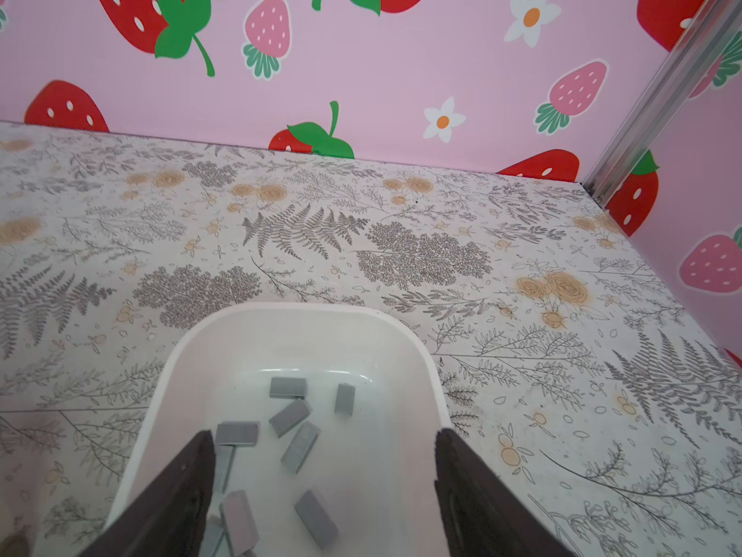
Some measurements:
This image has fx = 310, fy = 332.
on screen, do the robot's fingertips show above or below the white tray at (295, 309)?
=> below
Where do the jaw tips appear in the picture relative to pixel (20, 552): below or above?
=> above
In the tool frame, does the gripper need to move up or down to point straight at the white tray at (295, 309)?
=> down
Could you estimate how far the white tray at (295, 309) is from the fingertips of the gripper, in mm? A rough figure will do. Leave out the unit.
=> 128
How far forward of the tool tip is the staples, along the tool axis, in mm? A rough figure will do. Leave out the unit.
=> 79
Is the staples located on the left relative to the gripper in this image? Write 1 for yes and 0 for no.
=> 1
